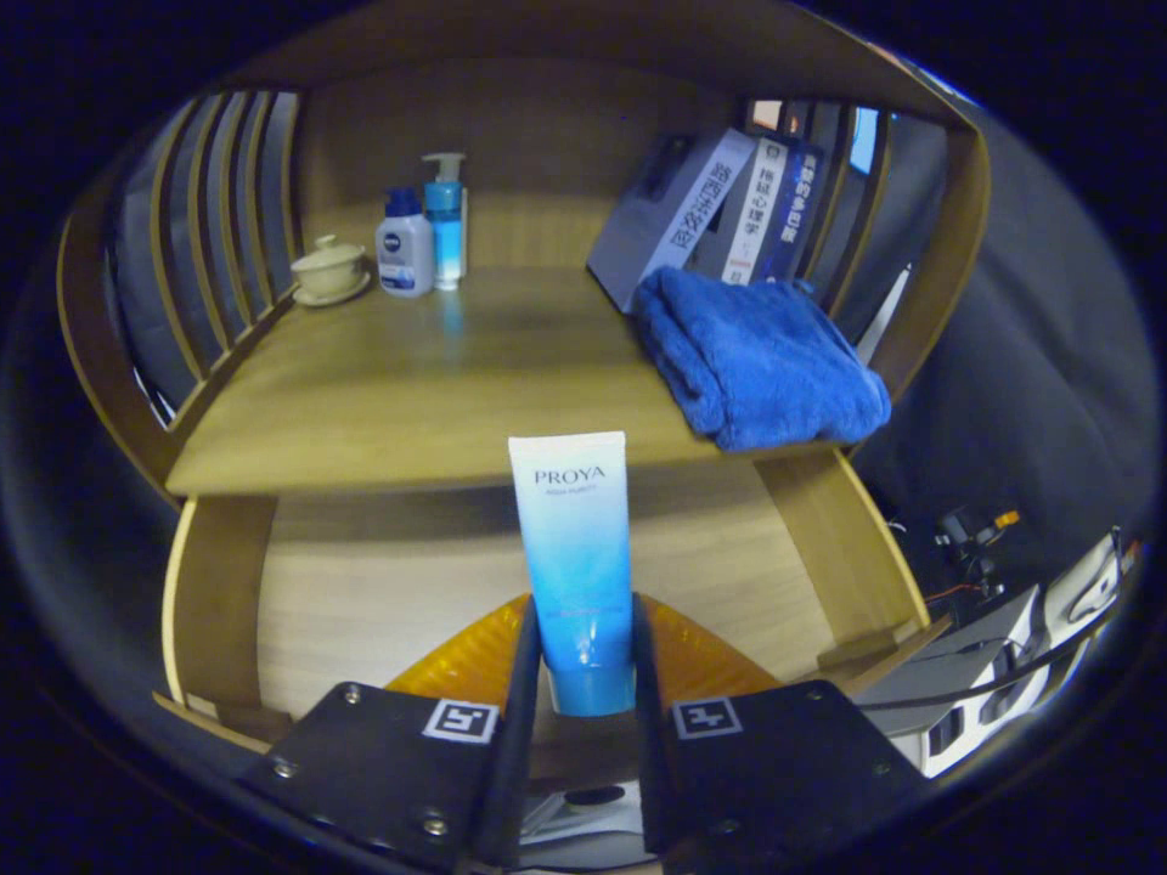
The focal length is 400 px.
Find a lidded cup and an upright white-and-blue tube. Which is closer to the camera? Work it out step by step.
Lidded cup: at (330, 267), depth ~ 28.7 cm
Upright white-and-blue tube: at (573, 553), depth ~ 11.7 cm
Depths: 11.7 < 28.7
Closer: upright white-and-blue tube
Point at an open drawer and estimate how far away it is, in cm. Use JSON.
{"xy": [372, 585], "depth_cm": 26.2}
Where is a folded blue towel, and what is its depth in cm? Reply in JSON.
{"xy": [756, 359], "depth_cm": 22.4}
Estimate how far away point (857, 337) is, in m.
0.812
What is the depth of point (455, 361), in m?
0.276
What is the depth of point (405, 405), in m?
0.235
